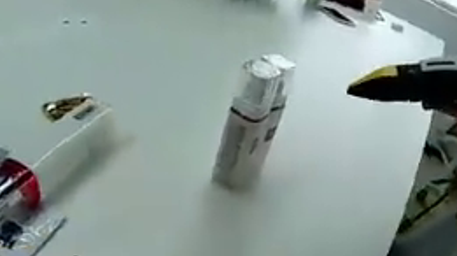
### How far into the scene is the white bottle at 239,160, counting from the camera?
~32.9 cm.

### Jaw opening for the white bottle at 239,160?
~3.6 cm.

